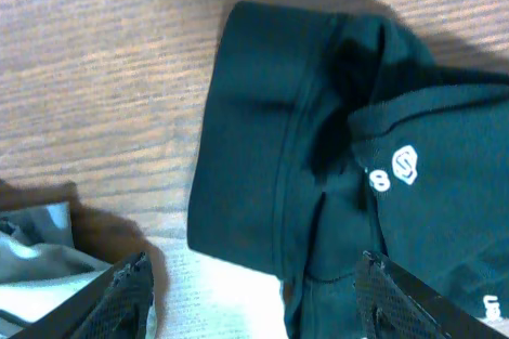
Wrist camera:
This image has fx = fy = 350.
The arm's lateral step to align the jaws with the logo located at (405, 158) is 8 cm to the right.
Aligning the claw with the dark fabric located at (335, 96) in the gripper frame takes 5 cm to the right and 0 cm up.
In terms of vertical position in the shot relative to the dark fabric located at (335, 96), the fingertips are further down.
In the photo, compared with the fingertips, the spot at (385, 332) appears lower.
